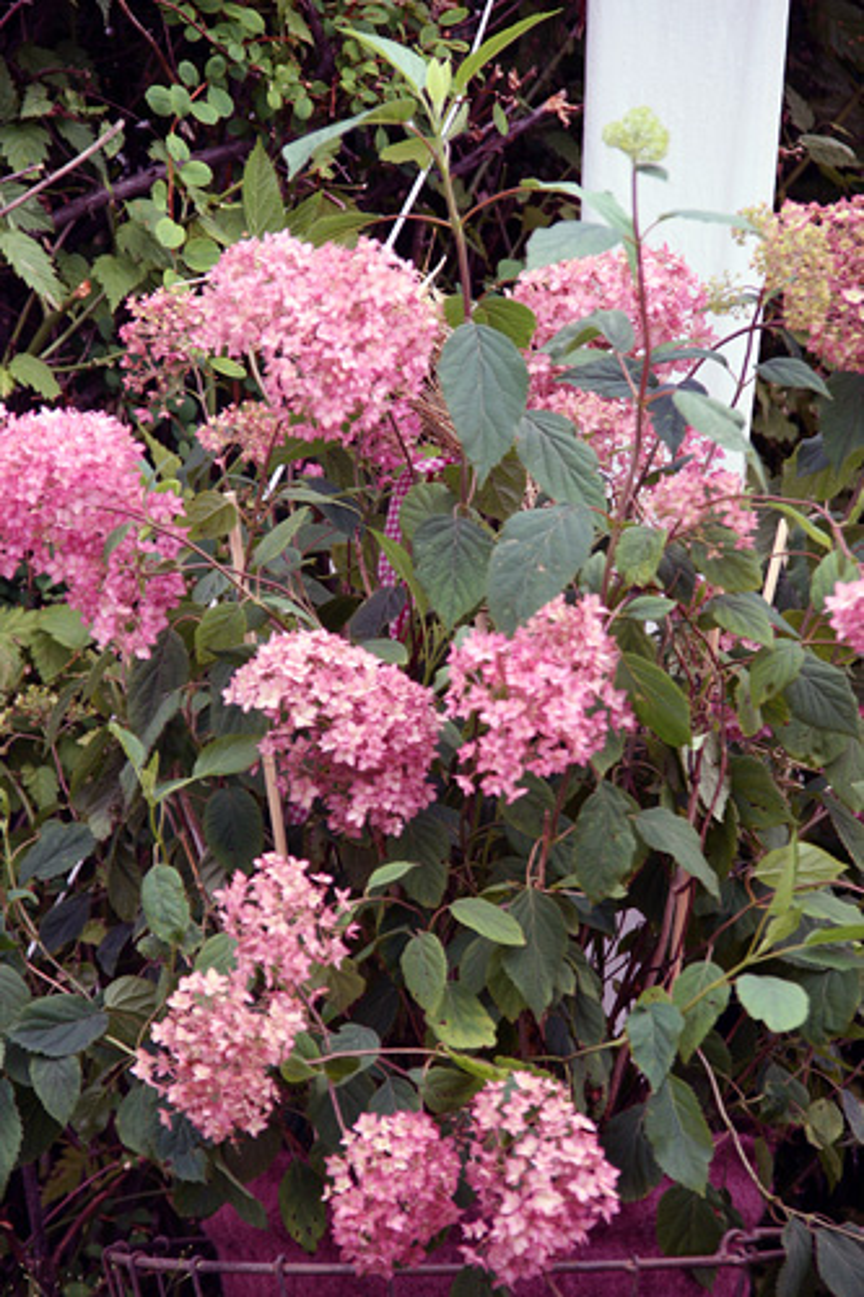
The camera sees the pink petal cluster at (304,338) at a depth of 136 cm.
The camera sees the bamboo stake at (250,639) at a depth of 154 cm.
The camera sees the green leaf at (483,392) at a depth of 132 cm.
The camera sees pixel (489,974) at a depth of 141 cm.
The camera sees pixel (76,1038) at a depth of 146 cm.
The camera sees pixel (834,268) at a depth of 142 cm.
